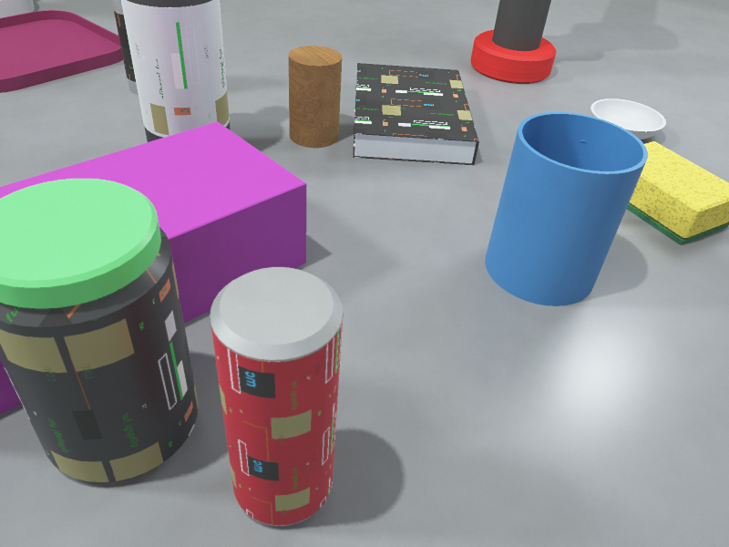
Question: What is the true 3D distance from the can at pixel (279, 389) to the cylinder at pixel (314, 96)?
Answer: approximately 0.402 m

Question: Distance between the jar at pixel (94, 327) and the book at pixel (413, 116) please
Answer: approximately 0.446 m

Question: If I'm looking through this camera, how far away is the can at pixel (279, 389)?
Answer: approximately 0.234 m

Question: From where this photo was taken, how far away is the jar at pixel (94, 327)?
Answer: approximately 0.247 m

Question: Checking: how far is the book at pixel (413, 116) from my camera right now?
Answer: approximately 0.620 m

